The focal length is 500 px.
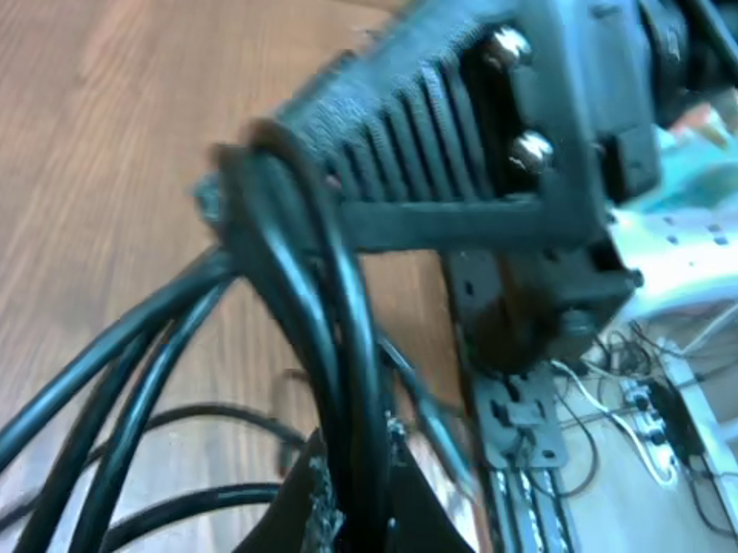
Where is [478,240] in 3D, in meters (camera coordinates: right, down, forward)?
(0.023, -0.008, 0.106)

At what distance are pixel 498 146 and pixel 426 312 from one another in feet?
1.173

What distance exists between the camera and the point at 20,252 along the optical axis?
39.1 cm

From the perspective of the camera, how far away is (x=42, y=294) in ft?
1.241

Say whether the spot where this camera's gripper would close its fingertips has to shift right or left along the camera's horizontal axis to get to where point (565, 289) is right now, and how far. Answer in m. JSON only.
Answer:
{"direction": "right", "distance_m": 0.118}

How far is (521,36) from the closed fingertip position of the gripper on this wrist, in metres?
0.087

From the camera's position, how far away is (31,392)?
0.339 meters

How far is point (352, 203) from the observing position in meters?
0.101

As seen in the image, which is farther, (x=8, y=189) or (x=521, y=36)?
(x=8, y=189)

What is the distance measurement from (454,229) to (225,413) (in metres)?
0.308

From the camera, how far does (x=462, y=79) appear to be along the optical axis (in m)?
0.103

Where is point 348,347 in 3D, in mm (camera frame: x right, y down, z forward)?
(-3, 10, 73)

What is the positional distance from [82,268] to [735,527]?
1.695 m

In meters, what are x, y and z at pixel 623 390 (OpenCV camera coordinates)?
(0.760, 0.343, 1.489)

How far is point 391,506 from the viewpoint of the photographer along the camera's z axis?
0.214ft

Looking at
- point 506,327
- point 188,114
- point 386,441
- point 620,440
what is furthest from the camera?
point 620,440

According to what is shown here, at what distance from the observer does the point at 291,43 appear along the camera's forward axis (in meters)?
0.633

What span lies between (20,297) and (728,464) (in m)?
1.760

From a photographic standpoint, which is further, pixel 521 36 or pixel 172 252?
pixel 172 252

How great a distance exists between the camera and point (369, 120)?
0.097 meters

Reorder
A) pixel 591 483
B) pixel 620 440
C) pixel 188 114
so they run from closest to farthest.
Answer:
pixel 188 114 < pixel 591 483 < pixel 620 440

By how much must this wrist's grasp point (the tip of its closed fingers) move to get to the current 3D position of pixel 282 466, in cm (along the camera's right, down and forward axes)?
(-6.1, 10.1, 26.0)

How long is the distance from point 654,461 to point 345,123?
5.337ft

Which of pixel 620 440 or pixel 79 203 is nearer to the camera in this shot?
pixel 79 203

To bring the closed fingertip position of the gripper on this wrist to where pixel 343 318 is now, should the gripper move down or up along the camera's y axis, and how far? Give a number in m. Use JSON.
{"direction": "up", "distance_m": 0.028}

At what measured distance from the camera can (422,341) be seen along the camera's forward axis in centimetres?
43.9

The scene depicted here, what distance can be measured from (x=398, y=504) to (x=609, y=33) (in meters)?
0.105
